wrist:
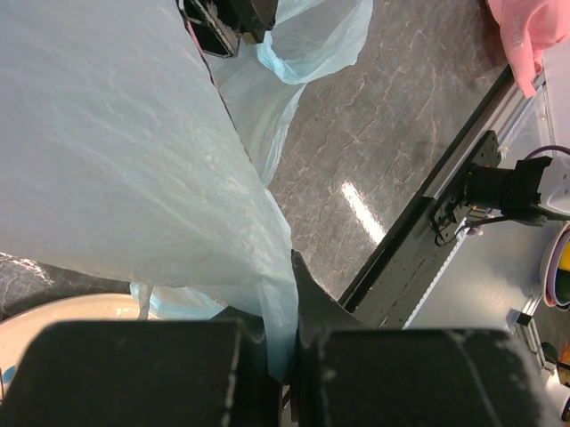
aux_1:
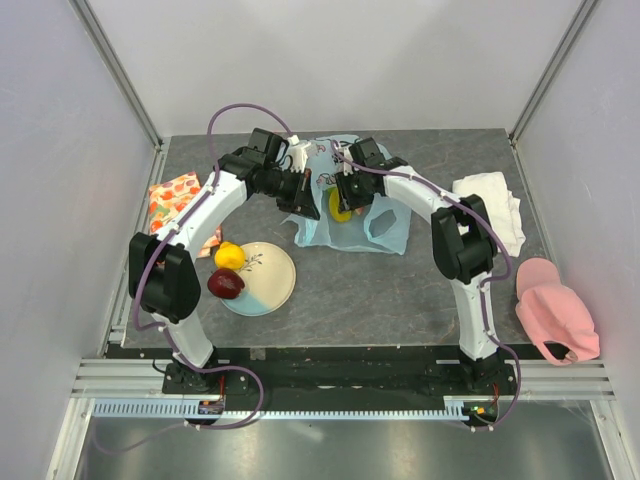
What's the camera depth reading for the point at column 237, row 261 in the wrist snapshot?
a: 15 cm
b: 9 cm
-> b
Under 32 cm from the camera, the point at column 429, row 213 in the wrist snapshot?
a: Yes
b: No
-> b
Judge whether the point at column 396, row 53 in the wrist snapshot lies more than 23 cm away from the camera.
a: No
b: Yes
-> b
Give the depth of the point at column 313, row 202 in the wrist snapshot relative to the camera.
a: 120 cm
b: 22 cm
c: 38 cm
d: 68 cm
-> c
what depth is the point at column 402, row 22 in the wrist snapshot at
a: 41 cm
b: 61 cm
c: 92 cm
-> a
